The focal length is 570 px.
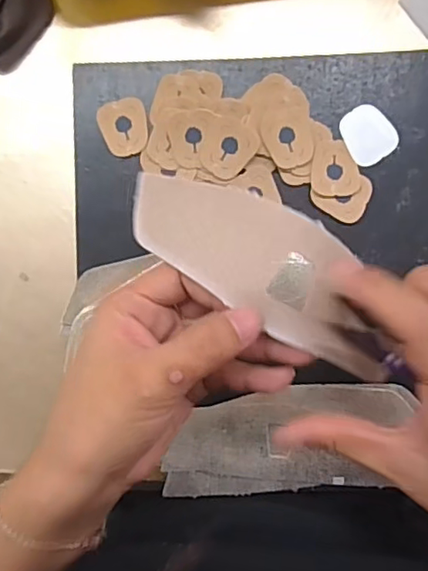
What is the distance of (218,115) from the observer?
38.1cm

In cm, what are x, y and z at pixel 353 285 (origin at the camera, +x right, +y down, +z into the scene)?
(5.4, 0.0, 22.3)

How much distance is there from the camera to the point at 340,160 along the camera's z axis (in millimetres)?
395

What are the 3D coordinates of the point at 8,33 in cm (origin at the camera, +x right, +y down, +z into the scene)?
(-15.1, -18.4, 41.2)

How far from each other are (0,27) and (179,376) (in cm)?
31.8

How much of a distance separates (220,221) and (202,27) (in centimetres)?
22.5

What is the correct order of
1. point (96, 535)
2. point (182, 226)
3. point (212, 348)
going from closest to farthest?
point (212, 348) → point (182, 226) → point (96, 535)

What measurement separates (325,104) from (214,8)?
0.369ft

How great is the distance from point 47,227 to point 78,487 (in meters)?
0.236

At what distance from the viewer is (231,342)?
9.38 inches

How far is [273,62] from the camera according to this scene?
395 mm

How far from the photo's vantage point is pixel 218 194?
26.5 cm

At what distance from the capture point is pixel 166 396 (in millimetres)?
234

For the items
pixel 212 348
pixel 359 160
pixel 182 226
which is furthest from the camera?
pixel 359 160

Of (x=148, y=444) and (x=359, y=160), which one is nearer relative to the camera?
(x=148, y=444)

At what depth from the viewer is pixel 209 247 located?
258 mm

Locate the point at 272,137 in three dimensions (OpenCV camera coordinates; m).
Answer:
(0.039, -0.100, 0.388)

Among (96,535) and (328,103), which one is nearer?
(96,535)

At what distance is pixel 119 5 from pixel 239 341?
0.304 m

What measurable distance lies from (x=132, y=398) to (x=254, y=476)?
204 millimetres

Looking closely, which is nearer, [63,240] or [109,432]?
[109,432]

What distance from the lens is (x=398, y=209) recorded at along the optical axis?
398 mm

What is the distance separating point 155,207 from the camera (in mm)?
269
